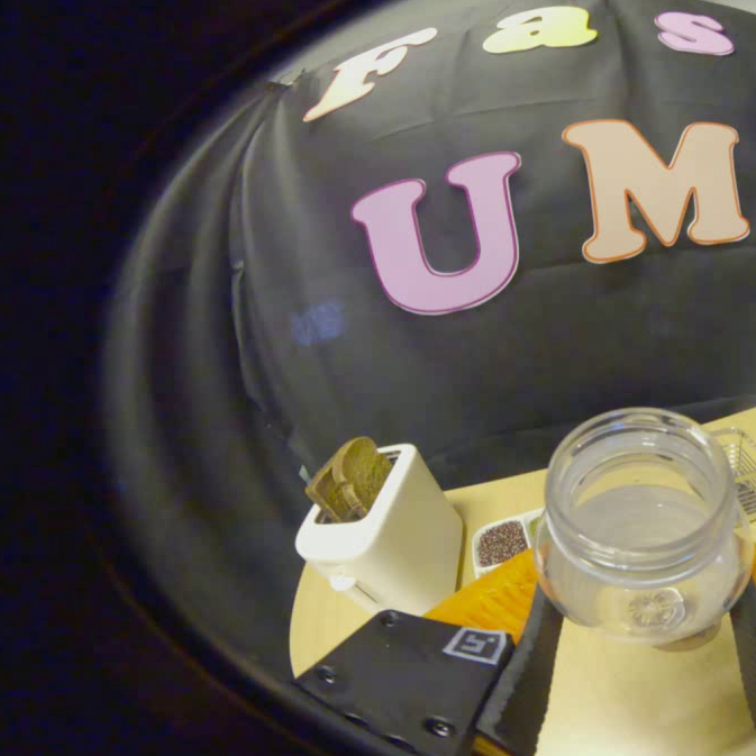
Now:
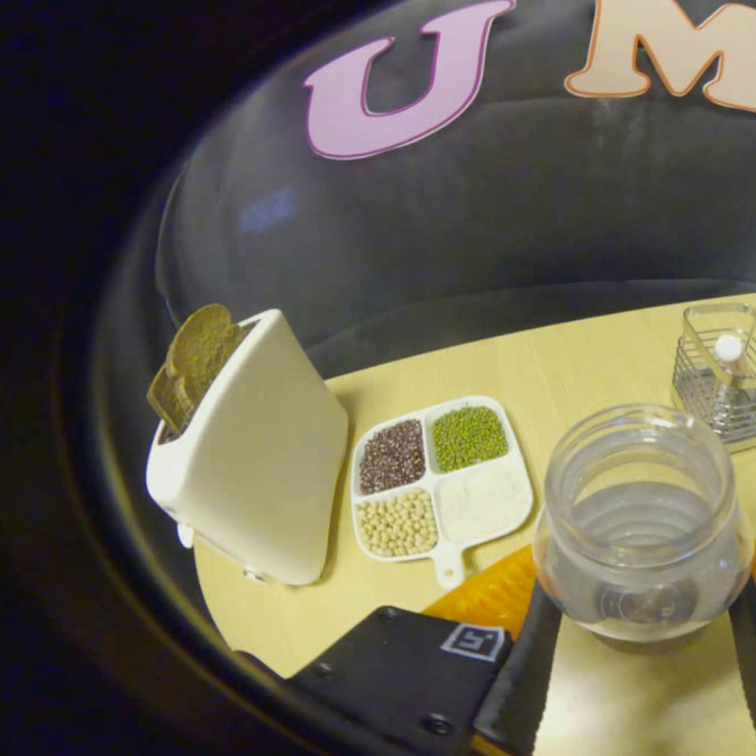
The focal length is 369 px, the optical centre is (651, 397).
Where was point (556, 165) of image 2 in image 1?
[589, 324]
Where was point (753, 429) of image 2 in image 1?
[750, 508]
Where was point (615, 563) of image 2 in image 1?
moved
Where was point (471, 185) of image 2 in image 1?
[529, 344]
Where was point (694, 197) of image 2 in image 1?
[698, 332]
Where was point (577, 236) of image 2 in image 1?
[615, 377]
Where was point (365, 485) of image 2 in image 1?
[484, 561]
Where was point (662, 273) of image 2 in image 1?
[685, 397]
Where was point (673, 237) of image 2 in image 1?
[688, 367]
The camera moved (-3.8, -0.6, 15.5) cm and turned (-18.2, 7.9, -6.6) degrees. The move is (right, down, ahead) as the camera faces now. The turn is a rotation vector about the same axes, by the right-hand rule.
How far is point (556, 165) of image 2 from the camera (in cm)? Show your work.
Match in image 1: (589, 324)
Lens distortion: too large to triangulate
Estimated depth: about 36.8 cm
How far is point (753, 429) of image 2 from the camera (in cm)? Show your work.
Match in image 1: (750, 508)
Lens distortion: too large to triangulate
Estimated depth: about 28.6 cm
